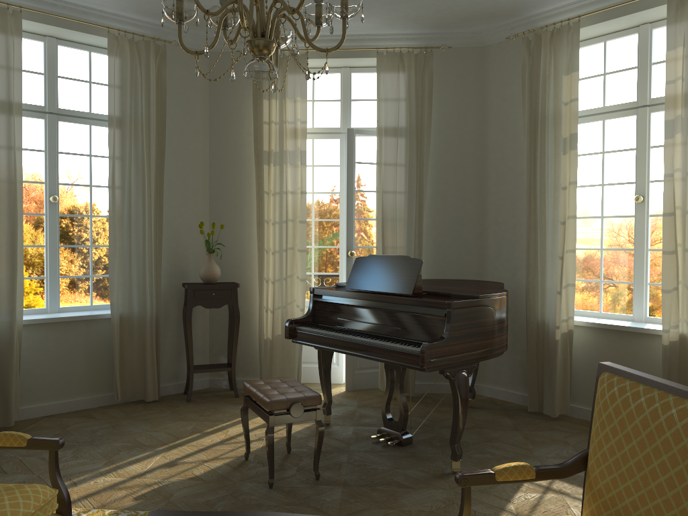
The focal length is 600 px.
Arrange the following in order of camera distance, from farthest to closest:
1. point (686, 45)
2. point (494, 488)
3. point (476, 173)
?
point (476, 173) → point (686, 45) → point (494, 488)

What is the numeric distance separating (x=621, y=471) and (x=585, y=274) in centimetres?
379

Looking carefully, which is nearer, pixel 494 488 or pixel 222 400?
pixel 494 488

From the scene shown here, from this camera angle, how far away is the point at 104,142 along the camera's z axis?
19.0ft

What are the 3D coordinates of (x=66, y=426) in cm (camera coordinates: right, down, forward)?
(-229, 139, 490)

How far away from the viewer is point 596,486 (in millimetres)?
2106

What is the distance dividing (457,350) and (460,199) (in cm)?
250

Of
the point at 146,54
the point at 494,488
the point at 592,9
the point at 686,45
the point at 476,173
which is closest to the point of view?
the point at 494,488

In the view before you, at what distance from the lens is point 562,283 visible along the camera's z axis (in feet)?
16.6

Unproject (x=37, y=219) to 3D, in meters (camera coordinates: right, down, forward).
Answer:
(-2.79, -0.35, 5.44)

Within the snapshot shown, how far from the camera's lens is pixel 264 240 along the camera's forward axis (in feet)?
19.8

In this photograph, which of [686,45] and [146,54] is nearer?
[686,45]

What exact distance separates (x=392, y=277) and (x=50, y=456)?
8.35 ft

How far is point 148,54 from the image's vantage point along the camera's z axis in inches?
218

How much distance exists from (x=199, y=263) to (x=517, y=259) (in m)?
3.18

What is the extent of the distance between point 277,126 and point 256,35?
3786mm

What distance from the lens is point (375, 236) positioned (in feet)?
20.4

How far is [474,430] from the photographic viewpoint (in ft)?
16.0

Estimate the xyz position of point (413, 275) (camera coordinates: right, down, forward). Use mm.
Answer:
(492, 126, 4219)

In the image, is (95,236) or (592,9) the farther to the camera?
(95,236)

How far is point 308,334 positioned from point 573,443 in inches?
86.6

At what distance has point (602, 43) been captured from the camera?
17.6 feet

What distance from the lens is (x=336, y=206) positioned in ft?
21.1
